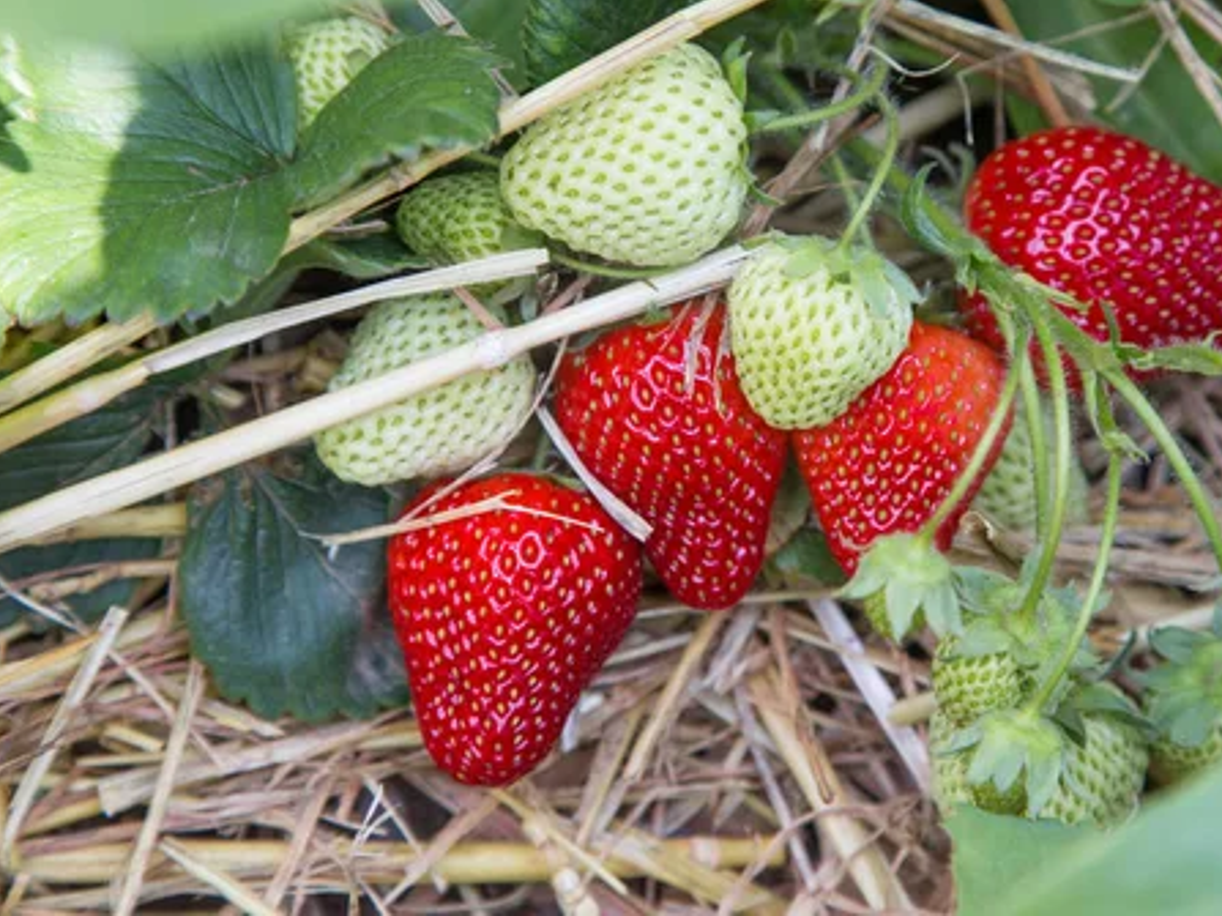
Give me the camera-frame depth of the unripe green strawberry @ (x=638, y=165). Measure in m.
0.307
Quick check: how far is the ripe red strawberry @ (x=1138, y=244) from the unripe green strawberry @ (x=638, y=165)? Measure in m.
0.074
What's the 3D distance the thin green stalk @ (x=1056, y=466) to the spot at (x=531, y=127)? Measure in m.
0.081
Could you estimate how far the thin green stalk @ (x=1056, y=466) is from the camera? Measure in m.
0.299
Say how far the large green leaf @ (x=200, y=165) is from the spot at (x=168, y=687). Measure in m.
0.078
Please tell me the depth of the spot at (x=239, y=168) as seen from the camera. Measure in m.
0.321
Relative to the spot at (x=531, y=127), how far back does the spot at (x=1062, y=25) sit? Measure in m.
0.053
